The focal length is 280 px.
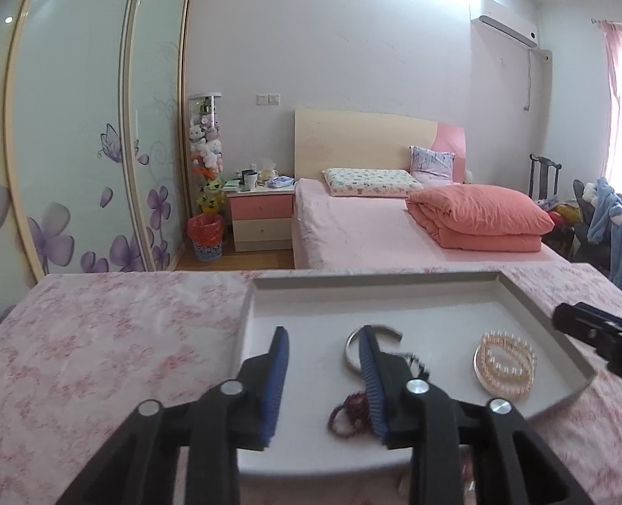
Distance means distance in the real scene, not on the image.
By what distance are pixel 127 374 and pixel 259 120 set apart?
2080 mm

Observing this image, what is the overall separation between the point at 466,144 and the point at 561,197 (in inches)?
43.31

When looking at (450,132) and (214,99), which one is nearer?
(214,99)

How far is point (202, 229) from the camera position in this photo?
178.4 centimetres

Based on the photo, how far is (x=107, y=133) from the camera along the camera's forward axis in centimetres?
95.6

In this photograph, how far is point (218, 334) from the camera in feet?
0.862

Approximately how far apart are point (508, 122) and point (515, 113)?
0.503 feet

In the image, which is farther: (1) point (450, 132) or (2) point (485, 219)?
(1) point (450, 132)

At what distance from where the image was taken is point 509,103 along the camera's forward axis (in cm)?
195.4

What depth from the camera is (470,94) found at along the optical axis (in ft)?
6.329

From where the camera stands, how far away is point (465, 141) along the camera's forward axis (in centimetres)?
206.3

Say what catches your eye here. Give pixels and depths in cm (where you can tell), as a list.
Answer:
- metal bangle (356, 344)
- dark red bead bracelet (353, 412)
- tray (485, 284): 31.6 cm
- floral cloth (98, 346): 22.5 cm

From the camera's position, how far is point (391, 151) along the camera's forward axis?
2059 mm

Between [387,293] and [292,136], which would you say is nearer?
[387,293]

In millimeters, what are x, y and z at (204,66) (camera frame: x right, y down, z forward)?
(-827, -1432, 1691)

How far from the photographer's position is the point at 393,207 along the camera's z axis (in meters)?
1.601

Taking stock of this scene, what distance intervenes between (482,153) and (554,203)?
839 millimetres

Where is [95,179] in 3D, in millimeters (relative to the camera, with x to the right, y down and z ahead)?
(-936, -330, 920)
